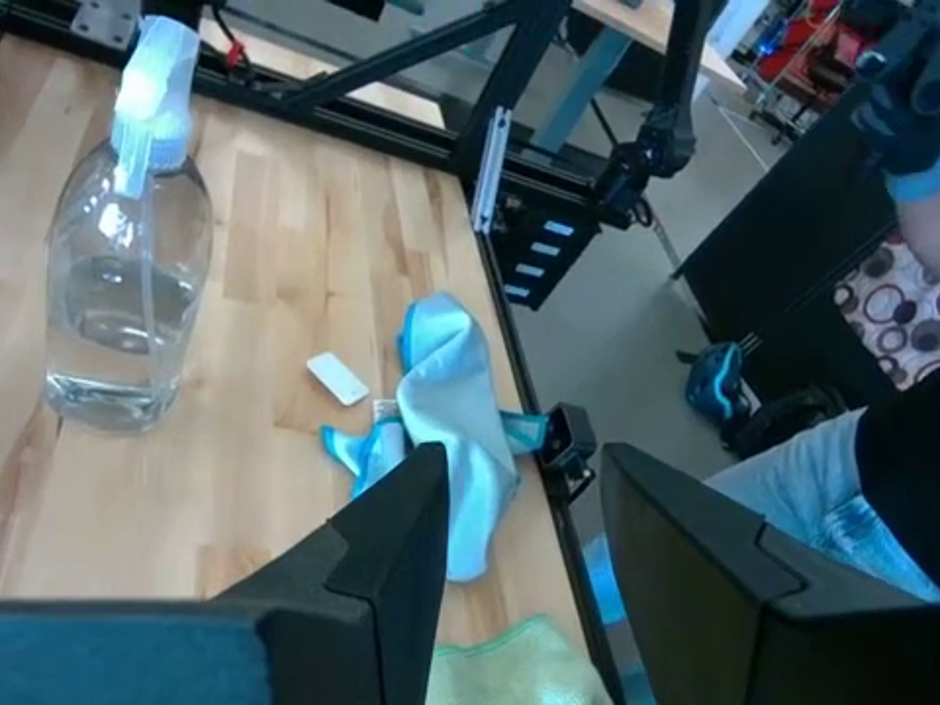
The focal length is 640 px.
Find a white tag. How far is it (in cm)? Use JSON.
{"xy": [339, 380], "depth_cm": 52.0}
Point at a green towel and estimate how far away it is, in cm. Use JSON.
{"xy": [523, 668], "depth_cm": 41.7}
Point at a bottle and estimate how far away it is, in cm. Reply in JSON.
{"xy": [132, 228], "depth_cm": 30.4}
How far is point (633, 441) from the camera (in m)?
2.127
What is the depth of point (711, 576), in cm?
6.8
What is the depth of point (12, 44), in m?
0.607
